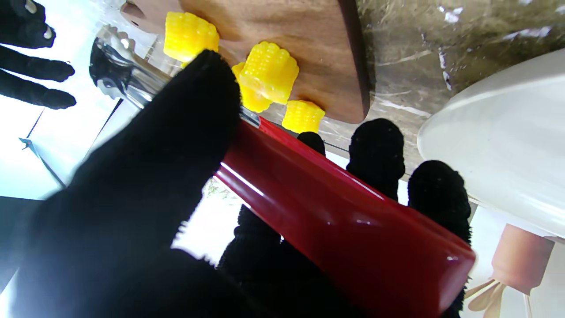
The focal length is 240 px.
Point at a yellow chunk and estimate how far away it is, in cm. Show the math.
Pixel: (269, 73)
Edge pixels: (246, 61), (294, 81)
Span in the image = sqrt((294 - 246)**2 + (81 - 61)**2) = 52 px
Physical span ~ 4.4 cm
Distance = focal length * physical span / span in the image = 240 * 4.4 / 52 = 20.3 cm
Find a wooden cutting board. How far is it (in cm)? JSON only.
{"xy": [312, 27], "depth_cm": 15.5}
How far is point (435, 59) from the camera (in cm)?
14.8
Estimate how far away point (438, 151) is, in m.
0.19
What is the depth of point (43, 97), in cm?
24.2
